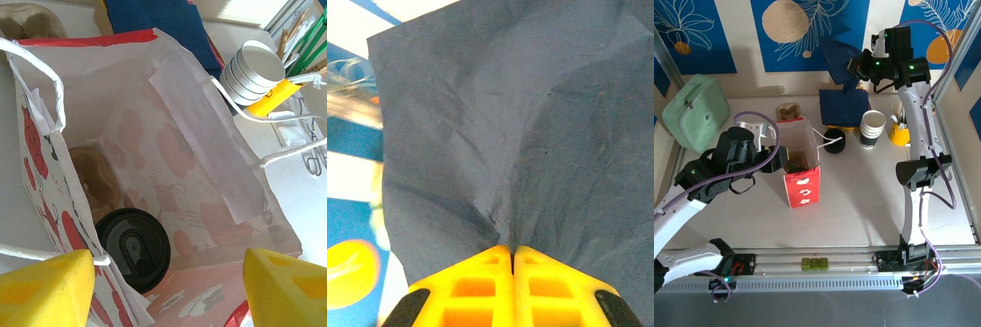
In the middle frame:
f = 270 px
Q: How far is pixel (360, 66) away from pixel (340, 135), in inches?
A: 10.0
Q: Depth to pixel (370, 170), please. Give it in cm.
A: 76.8
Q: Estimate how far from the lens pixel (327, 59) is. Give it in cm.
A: 53.8
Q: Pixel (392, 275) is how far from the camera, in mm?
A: 782
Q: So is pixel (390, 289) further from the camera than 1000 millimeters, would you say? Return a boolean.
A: false
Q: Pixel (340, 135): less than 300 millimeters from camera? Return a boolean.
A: false
